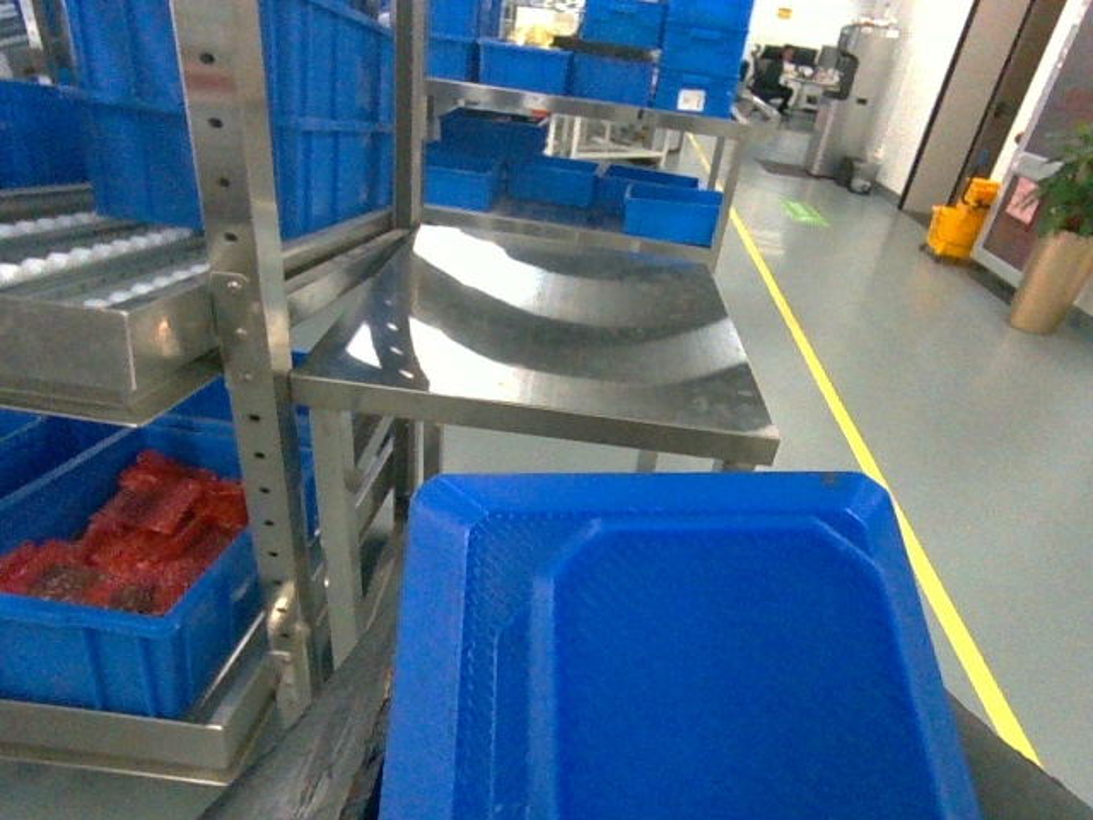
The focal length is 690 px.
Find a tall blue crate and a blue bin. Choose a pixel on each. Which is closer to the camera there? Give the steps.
Tall blue crate: at (70, 653), depth ≈ 80.3 cm
Blue bin: at (651, 648), depth ≈ 6.3 cm
Depths: 6.3 < 80.3
Answer: blue bin
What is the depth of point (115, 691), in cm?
82.8
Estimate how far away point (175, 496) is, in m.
1.114
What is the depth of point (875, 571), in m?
0.064
